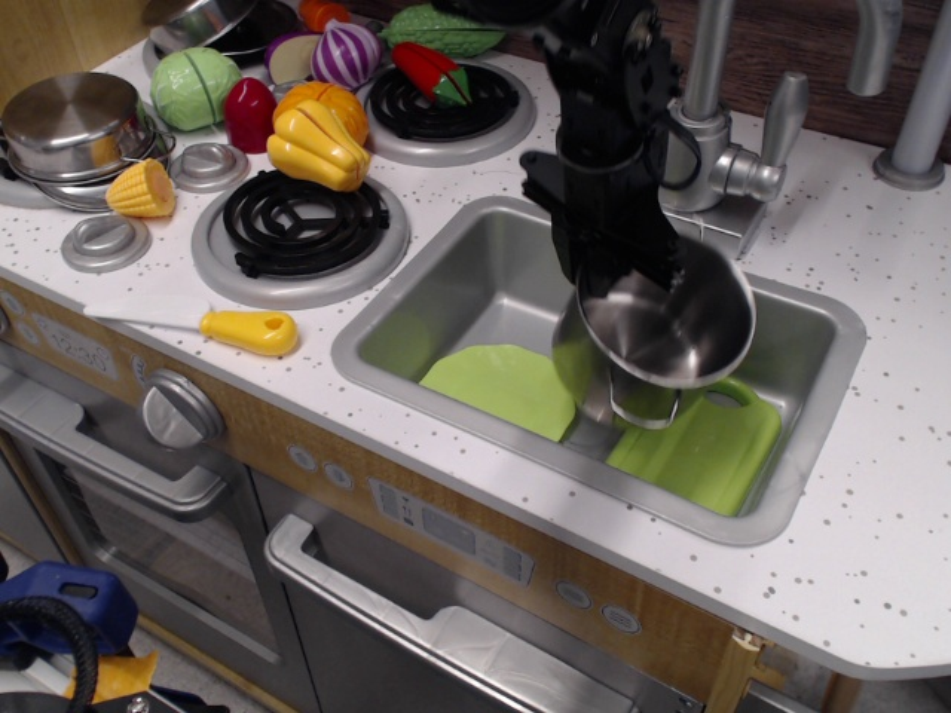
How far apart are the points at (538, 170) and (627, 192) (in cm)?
5.3
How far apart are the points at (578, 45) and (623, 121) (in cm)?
7.6
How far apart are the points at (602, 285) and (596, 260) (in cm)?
2.1
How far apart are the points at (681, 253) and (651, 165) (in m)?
0.046
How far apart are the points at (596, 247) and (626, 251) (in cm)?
1.5
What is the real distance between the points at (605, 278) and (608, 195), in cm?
6.2
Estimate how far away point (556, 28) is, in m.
0.304
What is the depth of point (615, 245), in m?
0.451
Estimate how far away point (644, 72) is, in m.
0.355
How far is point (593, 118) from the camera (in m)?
0.384
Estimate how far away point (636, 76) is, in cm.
35.0
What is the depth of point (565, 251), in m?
0.483
